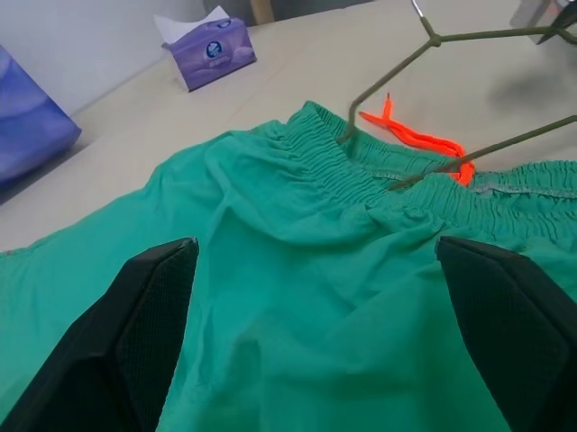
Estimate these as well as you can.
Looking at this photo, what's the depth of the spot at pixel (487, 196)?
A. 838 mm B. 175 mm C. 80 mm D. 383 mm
B
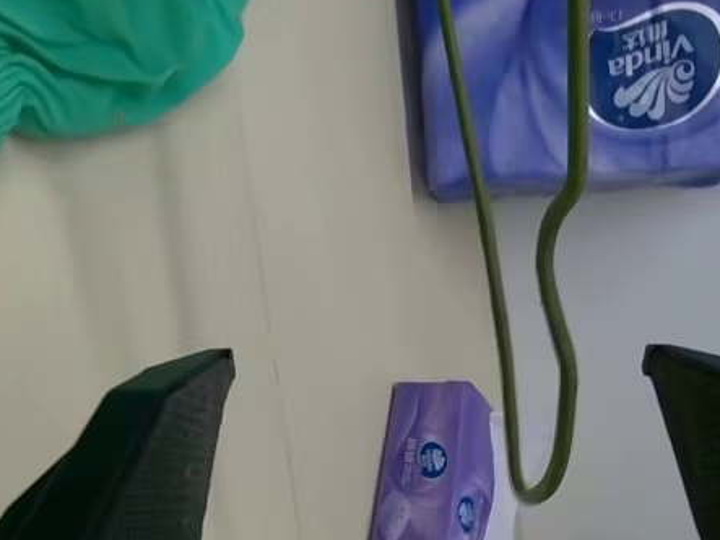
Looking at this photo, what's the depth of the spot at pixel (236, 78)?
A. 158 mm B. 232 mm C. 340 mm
C
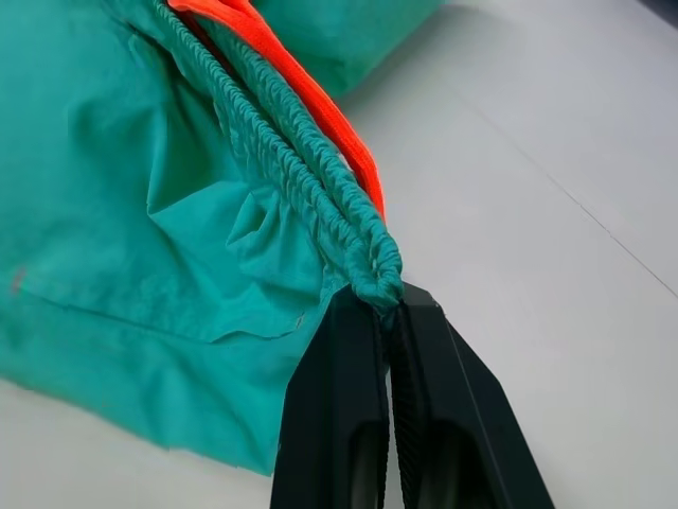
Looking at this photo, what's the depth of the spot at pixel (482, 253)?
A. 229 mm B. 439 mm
A
